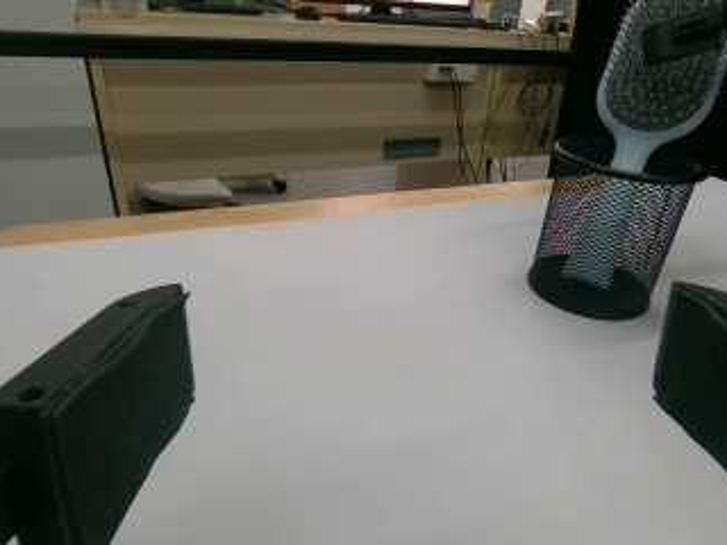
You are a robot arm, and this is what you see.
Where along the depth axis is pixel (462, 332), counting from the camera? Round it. From where the picture was taken, pixel (462, 332) is about 30 cm away.
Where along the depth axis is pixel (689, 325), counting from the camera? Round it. From where the picture was taken, pixel (689, 325) is about 8 cm away.
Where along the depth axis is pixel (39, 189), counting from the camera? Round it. From where the picture was taken, pixel (39, 189) is about 123 cm away.
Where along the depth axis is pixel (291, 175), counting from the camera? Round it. From where the picture was taken, pixel (291, 175) is about 235 cm away.
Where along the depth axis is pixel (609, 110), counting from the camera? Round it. From where the picture was taken, pixel (609, 110) is about 32 cm away.
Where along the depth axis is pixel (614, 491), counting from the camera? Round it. From where the picture was taken, pixel (614, 491) is about 20 cm away.
